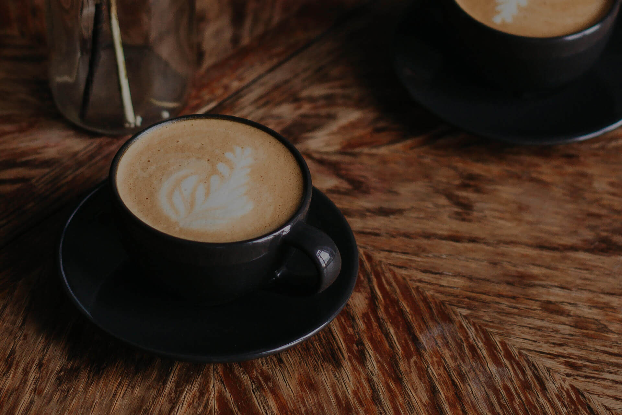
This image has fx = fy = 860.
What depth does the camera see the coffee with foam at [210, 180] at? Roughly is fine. Somewhere near 43 cm.
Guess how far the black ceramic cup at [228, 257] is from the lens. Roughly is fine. I'd say 40 cm.
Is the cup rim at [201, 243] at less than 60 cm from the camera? Yes
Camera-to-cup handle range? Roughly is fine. Approximately 40 cm.
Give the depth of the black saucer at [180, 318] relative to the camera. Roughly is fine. Roughly 42 cm from the viewpoint.
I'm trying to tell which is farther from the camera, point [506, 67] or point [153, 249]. Point [506, 67], it's more distant.
